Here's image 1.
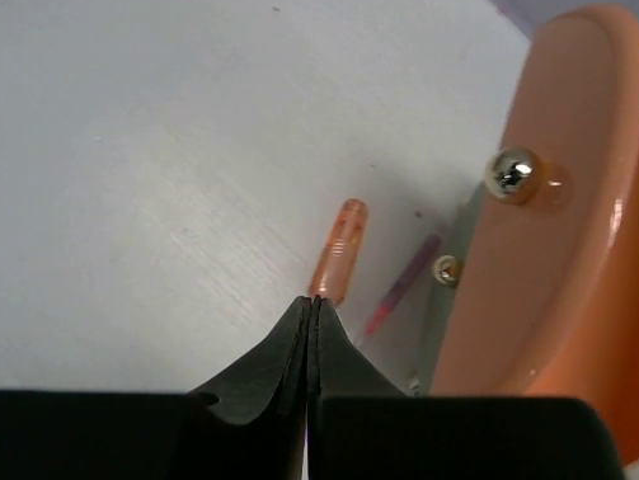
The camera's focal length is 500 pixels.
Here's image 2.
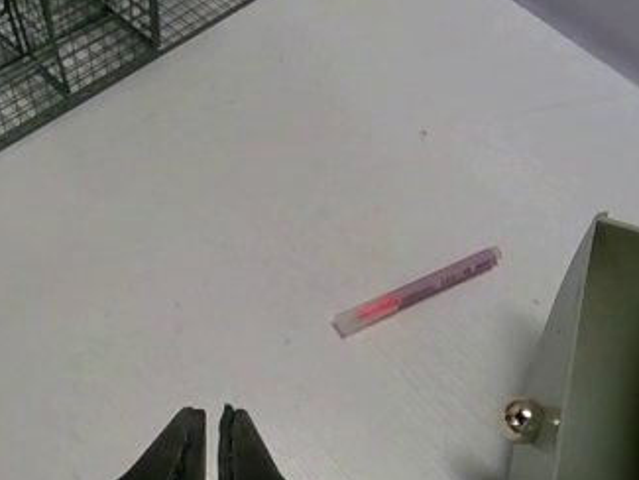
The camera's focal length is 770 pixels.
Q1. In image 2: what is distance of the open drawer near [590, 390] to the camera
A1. That's 0.359 m.

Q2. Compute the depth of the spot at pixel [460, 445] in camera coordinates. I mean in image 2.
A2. Somewhere near 0.427 m.

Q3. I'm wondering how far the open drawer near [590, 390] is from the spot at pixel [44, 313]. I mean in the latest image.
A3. Close to 0.306 m.

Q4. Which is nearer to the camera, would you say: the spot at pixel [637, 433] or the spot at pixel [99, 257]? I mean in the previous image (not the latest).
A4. the spot at pixel [637, 433]

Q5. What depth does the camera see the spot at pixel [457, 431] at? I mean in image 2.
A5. 0.432 m or so.

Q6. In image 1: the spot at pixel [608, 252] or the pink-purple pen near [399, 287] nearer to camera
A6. It's the spot at pixel [608, 252].

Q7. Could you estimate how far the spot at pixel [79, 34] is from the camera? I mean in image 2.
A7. That's 0.606 m.

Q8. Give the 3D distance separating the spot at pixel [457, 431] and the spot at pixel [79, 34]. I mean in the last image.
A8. My estimate is 0.414 m.

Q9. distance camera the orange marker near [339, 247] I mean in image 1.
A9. I'd estimate 0.382 m.

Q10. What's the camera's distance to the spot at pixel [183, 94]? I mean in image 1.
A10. 0.384 m or so.

